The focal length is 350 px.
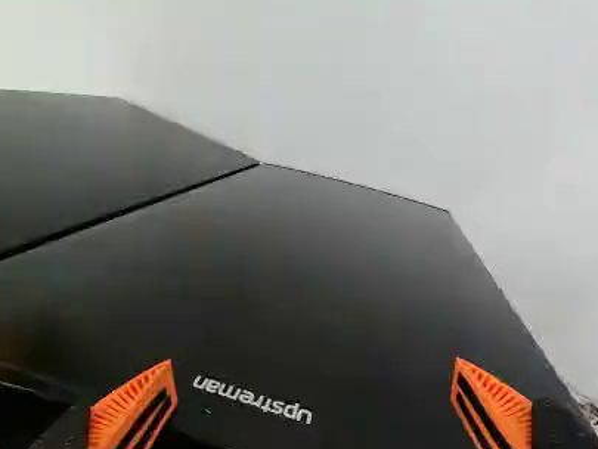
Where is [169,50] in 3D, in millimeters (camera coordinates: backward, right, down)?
(-912, -299, -392)

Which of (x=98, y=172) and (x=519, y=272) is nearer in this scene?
(x=98, y=172)

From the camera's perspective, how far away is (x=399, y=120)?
82.6cm

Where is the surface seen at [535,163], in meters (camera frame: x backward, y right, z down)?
(-0.779, 0.509, -0.129)

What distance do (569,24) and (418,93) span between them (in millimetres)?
289

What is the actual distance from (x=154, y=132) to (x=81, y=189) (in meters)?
0.394

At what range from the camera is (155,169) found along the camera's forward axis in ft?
1.884

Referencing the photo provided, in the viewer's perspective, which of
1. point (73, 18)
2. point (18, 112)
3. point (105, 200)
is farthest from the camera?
point (73, 18)

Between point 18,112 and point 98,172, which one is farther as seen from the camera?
point 18,112

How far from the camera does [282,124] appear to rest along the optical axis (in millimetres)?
890

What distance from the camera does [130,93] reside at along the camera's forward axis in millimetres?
960

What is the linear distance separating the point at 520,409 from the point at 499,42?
0.818 m

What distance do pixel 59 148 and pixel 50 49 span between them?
63.1cm

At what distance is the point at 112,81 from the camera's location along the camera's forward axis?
96.3 centimetres

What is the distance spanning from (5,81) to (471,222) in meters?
1.262

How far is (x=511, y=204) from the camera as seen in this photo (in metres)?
0.804

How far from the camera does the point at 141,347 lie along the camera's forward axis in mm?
209

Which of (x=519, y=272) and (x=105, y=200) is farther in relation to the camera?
(x=519, y=272)

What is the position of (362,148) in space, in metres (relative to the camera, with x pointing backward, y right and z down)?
(-0.857, 0.148, -0.169)

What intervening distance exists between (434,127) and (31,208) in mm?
744

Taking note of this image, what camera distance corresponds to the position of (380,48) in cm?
80.6

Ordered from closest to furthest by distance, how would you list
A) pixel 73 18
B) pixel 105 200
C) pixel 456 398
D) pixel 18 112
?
pixel 456 398 < pixel 105 200 < pixel 18 112 < pixel 73 18

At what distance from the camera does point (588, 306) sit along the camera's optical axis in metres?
0.807
